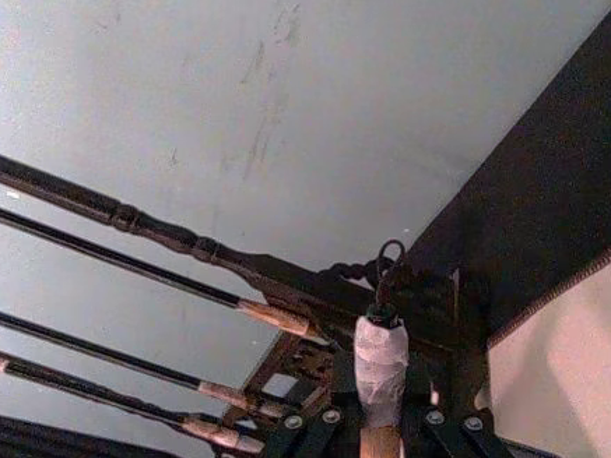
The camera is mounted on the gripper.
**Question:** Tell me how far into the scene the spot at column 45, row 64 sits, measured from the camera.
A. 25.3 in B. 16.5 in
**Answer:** B. 16.5 in

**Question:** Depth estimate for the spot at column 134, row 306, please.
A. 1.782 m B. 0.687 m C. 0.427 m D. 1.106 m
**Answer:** B. 0.687 m

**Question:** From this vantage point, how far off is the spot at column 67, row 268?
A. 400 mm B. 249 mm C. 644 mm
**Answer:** C. 644 mm

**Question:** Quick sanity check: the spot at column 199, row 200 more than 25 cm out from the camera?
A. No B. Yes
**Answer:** B. Yes

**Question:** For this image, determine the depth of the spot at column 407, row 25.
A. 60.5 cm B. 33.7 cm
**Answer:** B. 33.7 cm

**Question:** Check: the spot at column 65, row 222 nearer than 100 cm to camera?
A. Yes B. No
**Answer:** A. Yes

